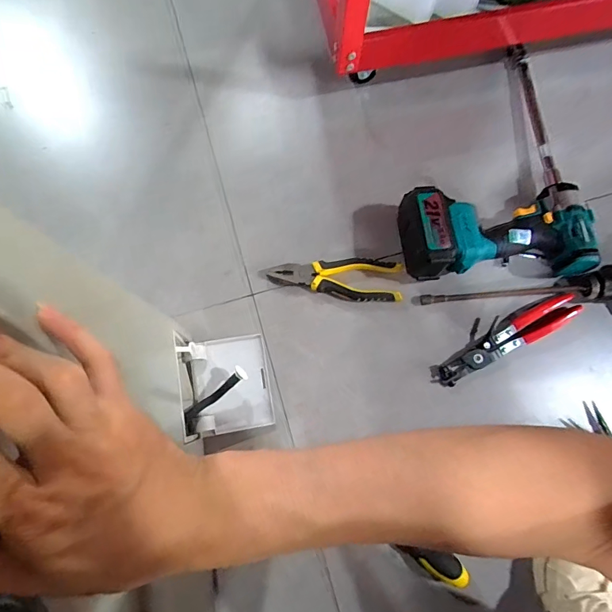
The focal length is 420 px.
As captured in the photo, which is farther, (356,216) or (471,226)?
(356,216)

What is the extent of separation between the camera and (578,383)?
0.52 m

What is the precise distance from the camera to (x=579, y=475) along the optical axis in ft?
0.68

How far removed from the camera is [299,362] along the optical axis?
0.56 m

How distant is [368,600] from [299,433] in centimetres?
20.3

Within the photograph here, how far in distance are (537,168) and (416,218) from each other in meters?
0.19

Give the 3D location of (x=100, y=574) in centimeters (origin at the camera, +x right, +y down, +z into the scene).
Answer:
(-9.3, 12.1, 18.8)

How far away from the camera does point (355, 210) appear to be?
601mm

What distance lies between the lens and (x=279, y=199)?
0.60 meters

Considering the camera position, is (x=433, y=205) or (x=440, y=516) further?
(x=433, y=205)

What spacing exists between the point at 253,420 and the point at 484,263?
368 mm

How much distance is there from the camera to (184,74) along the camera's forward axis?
2.090 ft

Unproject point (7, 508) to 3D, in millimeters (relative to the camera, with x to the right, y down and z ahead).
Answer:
(-120, 82, 169)

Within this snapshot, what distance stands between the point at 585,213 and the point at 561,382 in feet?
0.68

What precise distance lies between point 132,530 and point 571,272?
21.22 inches

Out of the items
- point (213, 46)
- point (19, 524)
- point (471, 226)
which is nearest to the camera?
point (19, 524)

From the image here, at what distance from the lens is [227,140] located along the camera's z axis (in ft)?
2.04

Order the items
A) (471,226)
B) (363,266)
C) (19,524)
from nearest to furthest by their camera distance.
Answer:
(19,524)
(471,226)
(363,266)

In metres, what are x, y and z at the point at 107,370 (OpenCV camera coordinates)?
(-0.104, 0.034, 0.218)

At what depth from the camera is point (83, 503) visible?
186 mm

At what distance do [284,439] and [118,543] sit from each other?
0.35m

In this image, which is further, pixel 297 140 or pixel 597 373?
pixel 297 140

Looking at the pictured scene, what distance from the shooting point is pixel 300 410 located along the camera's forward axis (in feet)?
1.79
